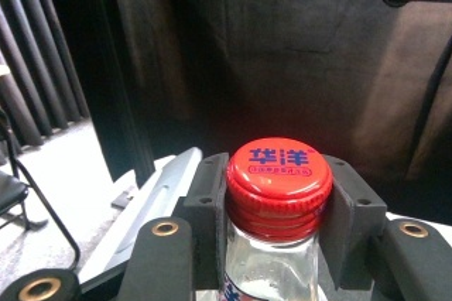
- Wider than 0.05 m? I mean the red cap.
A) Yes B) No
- B
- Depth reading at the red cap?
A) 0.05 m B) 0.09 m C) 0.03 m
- B
